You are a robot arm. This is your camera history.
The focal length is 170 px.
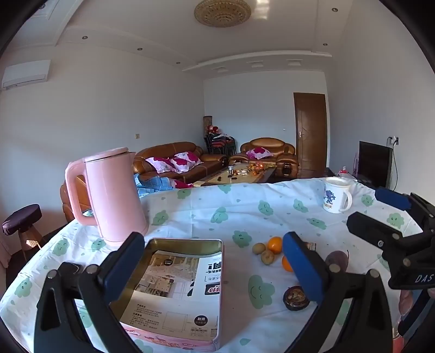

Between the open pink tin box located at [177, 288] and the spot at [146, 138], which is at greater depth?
the spot at [146, 138]
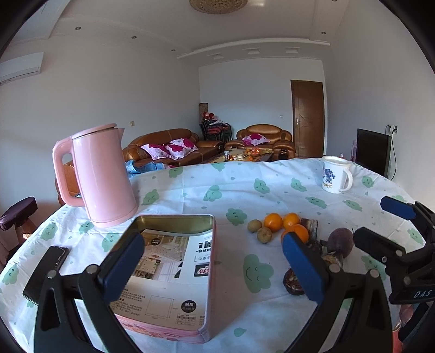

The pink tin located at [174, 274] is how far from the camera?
0.21 metres
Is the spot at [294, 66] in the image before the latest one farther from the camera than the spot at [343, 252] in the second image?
yes
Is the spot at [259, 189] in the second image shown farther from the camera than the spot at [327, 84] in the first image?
no
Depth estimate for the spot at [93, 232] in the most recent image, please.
0.30 metres
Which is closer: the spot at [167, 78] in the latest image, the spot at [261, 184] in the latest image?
the spot at [261, 184] in the latest image
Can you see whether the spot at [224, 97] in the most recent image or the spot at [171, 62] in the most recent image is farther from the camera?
the spot at [224, 97] in the most recent image
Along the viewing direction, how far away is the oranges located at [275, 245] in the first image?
0.30 metres
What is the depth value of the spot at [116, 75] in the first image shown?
2.01 metres
